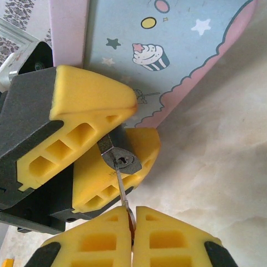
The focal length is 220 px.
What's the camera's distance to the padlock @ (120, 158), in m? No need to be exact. 0.12 metres from the camera.
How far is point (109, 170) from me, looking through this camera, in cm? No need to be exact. 13 centimetres from the camera.
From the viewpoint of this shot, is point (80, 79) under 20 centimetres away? Yes
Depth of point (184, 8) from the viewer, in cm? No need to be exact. Looks like 9 centimetres.
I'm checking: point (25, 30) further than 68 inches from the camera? No
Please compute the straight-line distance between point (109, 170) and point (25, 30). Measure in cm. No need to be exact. 80 centimetres or so.
